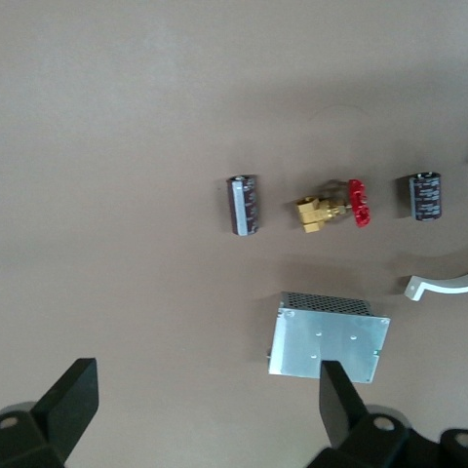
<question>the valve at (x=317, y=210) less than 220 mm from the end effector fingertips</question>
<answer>no</answer>
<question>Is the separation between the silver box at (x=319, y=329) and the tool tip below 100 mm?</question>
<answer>no</answer>
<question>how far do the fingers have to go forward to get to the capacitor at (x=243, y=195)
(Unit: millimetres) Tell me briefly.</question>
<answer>About 245 mm, forward only.</answer>
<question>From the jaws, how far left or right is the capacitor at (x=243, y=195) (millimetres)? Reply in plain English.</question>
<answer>22 mm to the right to line up with the capacitor at (x=243, y=195).</answer>
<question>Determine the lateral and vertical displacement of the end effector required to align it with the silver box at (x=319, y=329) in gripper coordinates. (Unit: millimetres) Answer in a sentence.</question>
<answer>The alignment correction needed for the silver box at (x=319, y=329) in the gripper frame is 113 mm to the right and 70 mm down.</answer>
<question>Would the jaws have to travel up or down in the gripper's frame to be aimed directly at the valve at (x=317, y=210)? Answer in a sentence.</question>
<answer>In the tool frame, pointing straight at the valve at (x=317, y=210) requires the gripper to move up.</answer>
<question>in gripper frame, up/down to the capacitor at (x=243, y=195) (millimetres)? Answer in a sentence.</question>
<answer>Nudge it 86 mm up.</answer>
